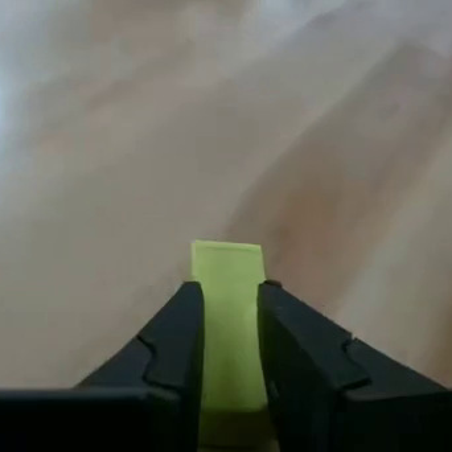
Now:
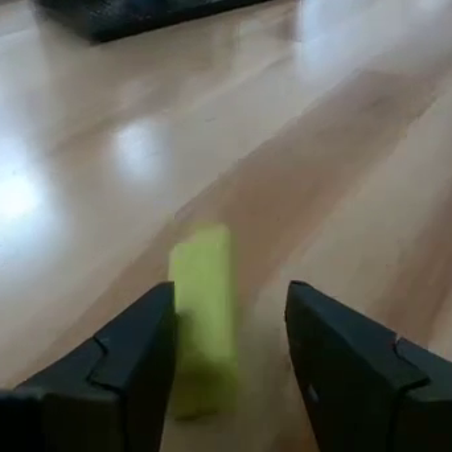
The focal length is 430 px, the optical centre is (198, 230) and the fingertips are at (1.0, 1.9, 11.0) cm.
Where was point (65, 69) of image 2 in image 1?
[52, 1]
